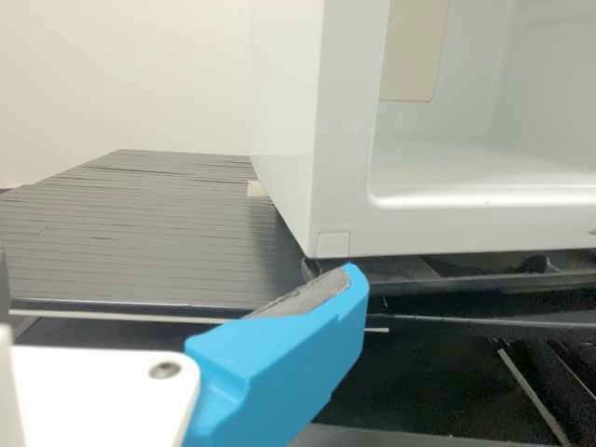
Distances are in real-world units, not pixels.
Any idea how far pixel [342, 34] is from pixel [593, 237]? Around 213 millimeters
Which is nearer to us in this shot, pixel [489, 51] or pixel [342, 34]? Pixel [342, 34]
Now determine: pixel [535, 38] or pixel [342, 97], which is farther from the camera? Pixel [535, 38]
